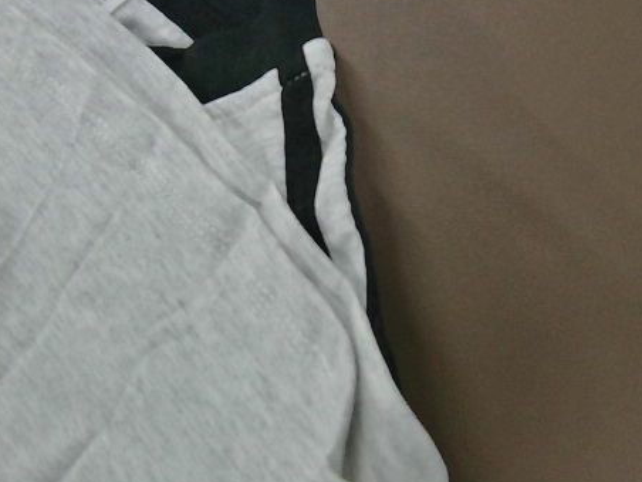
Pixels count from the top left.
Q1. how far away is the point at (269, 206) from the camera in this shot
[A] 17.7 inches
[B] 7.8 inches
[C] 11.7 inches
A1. B

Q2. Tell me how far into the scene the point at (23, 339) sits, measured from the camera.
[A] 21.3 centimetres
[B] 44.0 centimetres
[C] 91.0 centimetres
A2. A

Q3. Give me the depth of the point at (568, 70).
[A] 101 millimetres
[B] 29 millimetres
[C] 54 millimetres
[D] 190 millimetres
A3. D

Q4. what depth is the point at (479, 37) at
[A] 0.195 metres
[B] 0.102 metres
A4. A

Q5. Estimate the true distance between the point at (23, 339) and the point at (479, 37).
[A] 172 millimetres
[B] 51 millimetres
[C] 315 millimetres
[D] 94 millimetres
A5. A

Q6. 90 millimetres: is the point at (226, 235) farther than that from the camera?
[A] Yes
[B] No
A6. A

